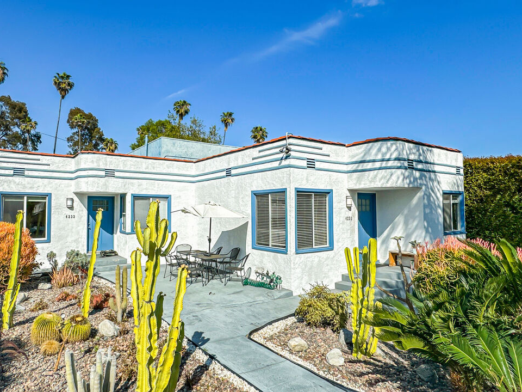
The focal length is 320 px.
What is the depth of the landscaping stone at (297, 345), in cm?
566.8
